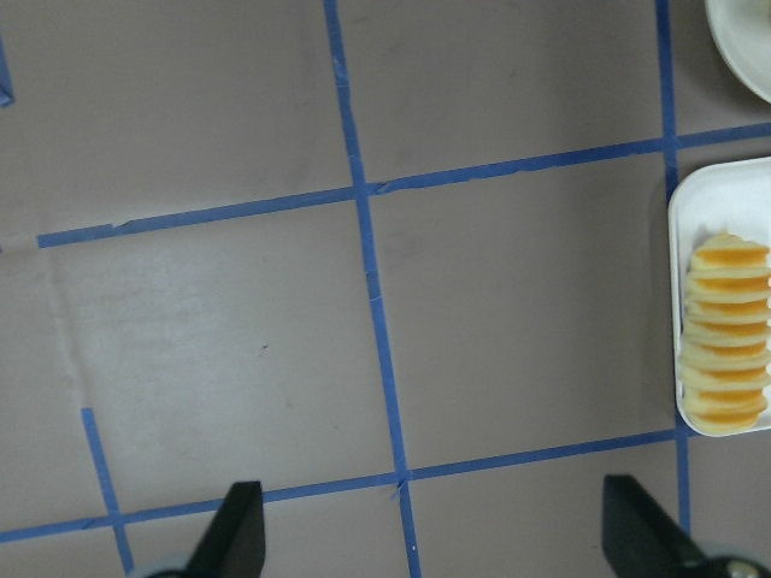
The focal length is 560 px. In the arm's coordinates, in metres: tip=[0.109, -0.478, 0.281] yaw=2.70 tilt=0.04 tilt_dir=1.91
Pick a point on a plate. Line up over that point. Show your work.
Plate: pixel (724, 198)
Spot straight below the gripper: (396, 317)
Gap right in the picture ~ 0.254 m
Gap up in the picture ~ 0.086 m
Picture right, in the arm's axes = (cos(yaw), sin(yaw)) = (cos(2.70), sin(2.70)) = (-0.904, 0.427)
Picture up, in the arm's axes = (-sin(yaw), cos(yaw)) = (-0.427, -0.904)
Move = gap right * picture right + gap up * picture up = 0.254 * (-0.904, 0.427) + 0.086 * (-0.427, -0.904) = (-0.266, 0.031) m
Target = tip + move = (0.109, -0.478) + (-0.266, 0.031) = (-0.157, -0.447) m
Length of the move = sqrt((-0.266)**2 + 0.031**2) = 0.268 m
Lined up to begin with (within 0.02 m)? 0.268 >= 0.02, so no
